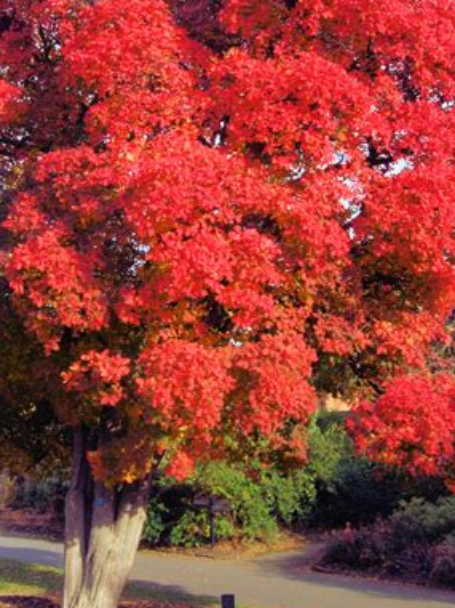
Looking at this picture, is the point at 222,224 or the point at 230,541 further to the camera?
the point at 230,541

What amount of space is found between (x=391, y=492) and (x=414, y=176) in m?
14.3

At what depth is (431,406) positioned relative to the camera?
29.7 ft

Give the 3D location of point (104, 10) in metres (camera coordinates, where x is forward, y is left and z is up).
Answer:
(9.62, 1.13, 2.70)

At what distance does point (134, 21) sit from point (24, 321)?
2885mm

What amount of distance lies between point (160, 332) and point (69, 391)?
82.9 inches

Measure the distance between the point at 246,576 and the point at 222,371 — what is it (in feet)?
35.7

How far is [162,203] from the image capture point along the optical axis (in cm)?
797

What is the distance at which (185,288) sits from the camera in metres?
8.01

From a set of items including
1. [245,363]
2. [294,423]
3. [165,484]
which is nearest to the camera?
[245,363]

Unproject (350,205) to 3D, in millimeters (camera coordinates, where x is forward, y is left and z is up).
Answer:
(9177, -1072, 864)

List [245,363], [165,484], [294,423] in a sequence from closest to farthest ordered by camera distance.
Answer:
[245,363] → [294,423] → [165,484]

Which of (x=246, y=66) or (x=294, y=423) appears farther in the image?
(x=294, y=423)

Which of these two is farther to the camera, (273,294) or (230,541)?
(230,541)

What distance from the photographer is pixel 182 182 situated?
319 inches

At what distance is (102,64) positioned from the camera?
9222 mm

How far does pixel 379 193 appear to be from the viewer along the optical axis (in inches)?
352

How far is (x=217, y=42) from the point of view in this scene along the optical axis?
33.4 ft

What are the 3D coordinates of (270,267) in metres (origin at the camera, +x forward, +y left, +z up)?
(8.39, -0.34, 0.29)

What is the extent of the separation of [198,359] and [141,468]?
2.03 meters

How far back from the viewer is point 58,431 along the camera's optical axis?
501 inches

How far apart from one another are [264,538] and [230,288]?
48.1ft

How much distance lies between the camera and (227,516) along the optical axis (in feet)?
71.8
